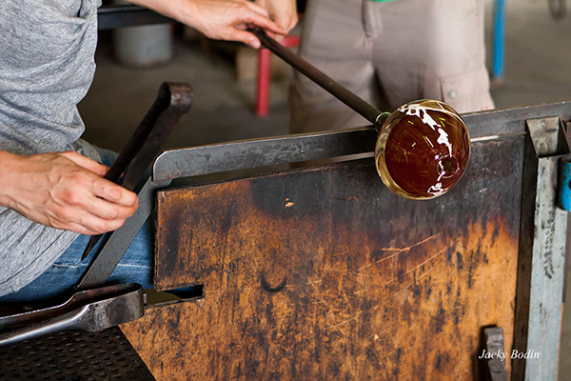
> How far away does the molten glass blob sit from the point where this was shot? Answer in a sentence.
The molten glass blob appears at a camera distance of 1.26 m.
> please estimate depth for the long metal rod
Answer in a sentence.
From where the picture was taken, the long metal rod is about 1.55 m away.
> Camera-to-metal tool near (148,139) range? Answer in a sentence.
The z-distance from the camera to the metal tool near (148,139) is 1.21 m.
> Of the two, point (406,40) and point (188,152), which is closest to the camera? Answer in a sentence.
Between point (406,40) and point (188,152), the one closer to the camera is point (188,152).
> From the long metal rod near (323,80), how far is point (531,186)? Answer in a sentence.
The distance of the long metal rod near (323,80) from point (531,186) is about 0.34 m.
